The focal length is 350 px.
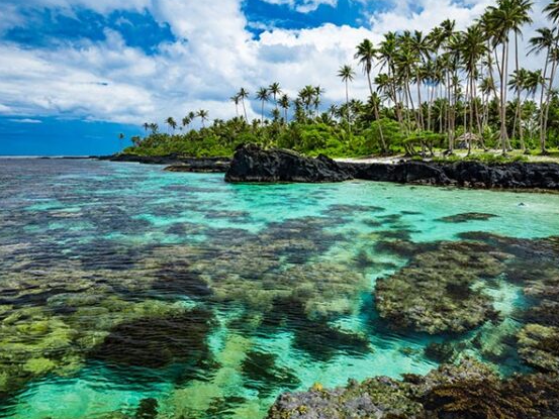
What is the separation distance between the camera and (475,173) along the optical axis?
42.4 metres

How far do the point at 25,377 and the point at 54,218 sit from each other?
18.3 m

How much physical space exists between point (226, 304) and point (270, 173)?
1680 inches

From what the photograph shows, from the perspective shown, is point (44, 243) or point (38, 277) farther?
point (44, 243)

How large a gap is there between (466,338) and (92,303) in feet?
29.5

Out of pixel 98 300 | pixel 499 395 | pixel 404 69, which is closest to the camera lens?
pixel 499 395

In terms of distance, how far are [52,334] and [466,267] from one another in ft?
40.7

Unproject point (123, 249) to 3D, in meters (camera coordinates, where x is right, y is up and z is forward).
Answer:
(-6.51, -1.68, 14.69)

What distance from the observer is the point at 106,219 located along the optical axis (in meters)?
21.6

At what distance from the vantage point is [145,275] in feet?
37.9

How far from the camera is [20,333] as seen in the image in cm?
743

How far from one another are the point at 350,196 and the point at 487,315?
25431mm

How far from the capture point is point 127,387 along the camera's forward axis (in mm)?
5873

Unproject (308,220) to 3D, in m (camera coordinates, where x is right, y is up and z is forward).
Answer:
(1.81, -0.69, 22.07)

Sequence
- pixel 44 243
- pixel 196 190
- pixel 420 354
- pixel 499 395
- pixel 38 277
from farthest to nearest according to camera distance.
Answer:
pixel 196 190, pixel 44 243, pixel 38 277, pixel 420 354, pixel 499 395

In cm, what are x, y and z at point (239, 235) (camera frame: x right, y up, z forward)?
(-205, -132, 1787)

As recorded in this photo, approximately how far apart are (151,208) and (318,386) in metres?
23.3

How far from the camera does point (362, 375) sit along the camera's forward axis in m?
6.40

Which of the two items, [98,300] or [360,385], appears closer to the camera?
[360,385]

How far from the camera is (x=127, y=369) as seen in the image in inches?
252

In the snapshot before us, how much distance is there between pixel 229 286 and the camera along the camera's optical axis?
10.8 m

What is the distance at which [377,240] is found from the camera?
16.7 meters

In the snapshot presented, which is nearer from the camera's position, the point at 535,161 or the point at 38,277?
the point at 38,277
